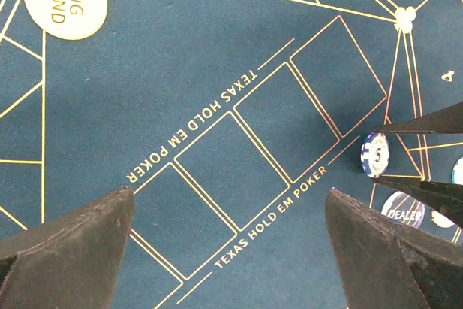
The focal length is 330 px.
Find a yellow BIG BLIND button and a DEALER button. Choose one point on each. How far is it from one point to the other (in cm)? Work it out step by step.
Yellow BIG BLIND button: pixel (65, 4), depth ≈ 21.5 cm
DEALER button: pixel (403, 208), depth ≈ 32.8 cm
Gap across the image ≈ 32.5 cm
Depth gap = 32.8 − 21.5 = 11.3 cm
Total distance = √(gap across the image² + depth gap²) = √(32.5² + 11.3²) = 34.4 cm
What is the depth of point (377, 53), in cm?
29.2
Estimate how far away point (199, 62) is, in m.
0.251
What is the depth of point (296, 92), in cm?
27.7
